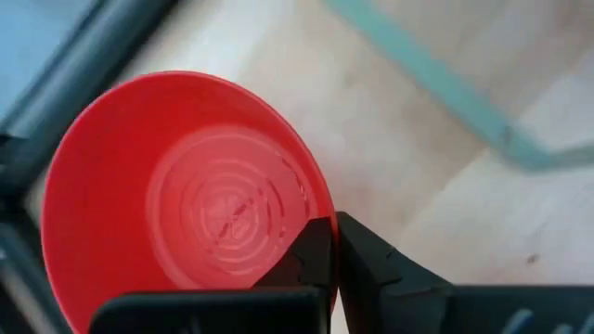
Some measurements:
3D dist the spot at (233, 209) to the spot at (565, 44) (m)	0.188
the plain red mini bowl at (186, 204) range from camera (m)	0.140
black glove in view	0
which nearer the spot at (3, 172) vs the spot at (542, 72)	spot at (542, 72)
